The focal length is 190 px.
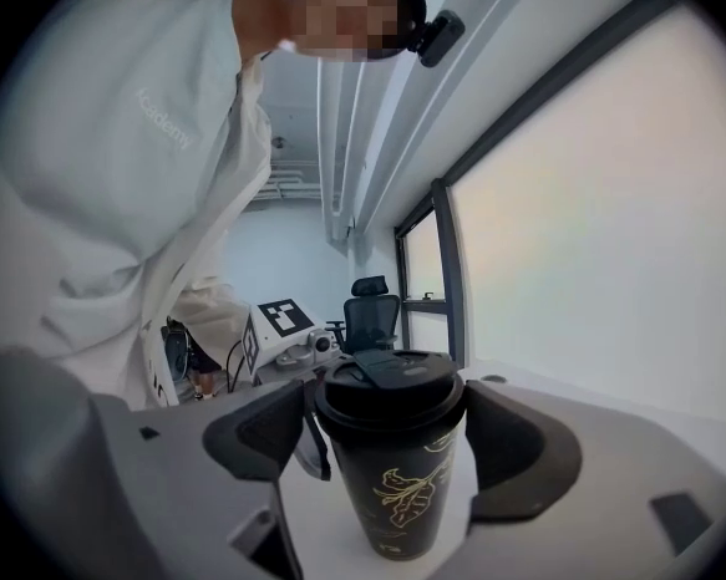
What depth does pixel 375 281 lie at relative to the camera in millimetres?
1594

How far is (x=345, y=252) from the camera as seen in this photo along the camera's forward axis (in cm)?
292.4

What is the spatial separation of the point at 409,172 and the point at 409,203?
0.447 meters

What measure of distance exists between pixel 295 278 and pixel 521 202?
2.786 meters

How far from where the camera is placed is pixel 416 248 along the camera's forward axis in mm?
1709

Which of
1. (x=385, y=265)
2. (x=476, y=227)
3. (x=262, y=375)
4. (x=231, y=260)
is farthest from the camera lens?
(x=231, y=260)

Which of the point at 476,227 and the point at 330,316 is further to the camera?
the point at 330,316

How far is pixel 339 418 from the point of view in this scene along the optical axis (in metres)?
0.072

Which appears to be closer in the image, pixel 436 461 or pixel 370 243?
pixel 436 461

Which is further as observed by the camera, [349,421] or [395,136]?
[395,136]

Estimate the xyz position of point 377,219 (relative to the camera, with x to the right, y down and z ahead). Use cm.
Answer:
(14.9, -72.9, 187.3)

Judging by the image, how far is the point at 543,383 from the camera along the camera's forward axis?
275 mm

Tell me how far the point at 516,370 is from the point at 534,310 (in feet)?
1.452

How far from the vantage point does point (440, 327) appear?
1.356m

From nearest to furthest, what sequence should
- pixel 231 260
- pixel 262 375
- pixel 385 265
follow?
pixel 262 375 < pixel 385 265 < pixel 231 260

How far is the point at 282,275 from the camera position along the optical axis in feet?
9.139

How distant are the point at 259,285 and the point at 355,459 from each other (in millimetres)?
3107

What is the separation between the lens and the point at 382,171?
54.49 inches

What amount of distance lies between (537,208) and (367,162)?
118.6cm

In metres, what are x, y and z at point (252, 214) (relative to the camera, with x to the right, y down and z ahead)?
(-1.839, -1.234, 2.776)

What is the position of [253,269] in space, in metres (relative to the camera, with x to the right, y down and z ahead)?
(-1.713, -0.319, 2.735)

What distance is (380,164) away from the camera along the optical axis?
1.315 meters

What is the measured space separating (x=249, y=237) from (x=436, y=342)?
3041mm
